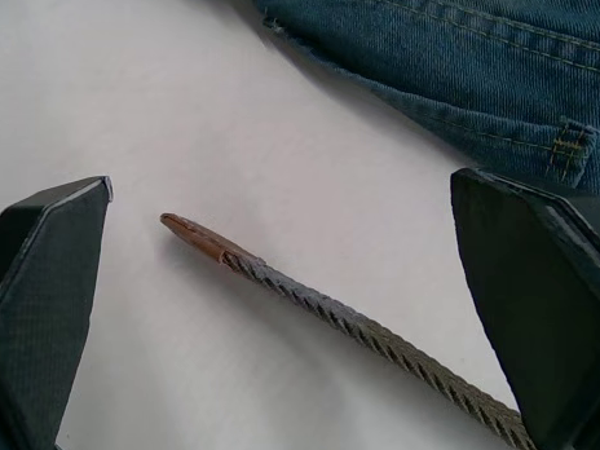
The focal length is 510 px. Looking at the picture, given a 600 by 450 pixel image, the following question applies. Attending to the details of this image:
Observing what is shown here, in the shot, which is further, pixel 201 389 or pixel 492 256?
pixel 201 389

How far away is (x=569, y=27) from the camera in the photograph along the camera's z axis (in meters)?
0.208

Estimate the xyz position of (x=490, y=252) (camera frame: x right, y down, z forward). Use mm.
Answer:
(32, 4, 88)

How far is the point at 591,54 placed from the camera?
204mm

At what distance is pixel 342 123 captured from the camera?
0.230 metres

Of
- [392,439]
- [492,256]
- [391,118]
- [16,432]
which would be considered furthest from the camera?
[391,118]

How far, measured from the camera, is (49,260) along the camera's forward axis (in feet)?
0.230

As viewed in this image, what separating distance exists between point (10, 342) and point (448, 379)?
140mm

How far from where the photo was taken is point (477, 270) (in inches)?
3.72

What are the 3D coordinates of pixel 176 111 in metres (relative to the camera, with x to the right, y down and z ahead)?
(-0.058, -0.053, 0.232)

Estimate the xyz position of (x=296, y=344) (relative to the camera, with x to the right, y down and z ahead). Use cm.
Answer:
(-0.2, 4.3, 18.8)

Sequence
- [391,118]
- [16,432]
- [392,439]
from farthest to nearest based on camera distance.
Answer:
[391,118], [392,439], [16,432]

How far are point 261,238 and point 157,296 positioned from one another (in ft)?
0.154

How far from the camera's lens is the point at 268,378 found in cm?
18.4

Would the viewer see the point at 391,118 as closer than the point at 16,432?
No

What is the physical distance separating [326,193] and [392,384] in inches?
3.09

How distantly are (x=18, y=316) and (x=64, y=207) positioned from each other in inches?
0.79

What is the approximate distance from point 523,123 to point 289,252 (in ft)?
0.354

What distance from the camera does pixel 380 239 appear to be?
0.206m

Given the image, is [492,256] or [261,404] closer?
[492,256]

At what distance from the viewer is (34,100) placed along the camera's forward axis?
0.234 metres

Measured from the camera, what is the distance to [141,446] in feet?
0.572

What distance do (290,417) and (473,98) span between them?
148 millimetres
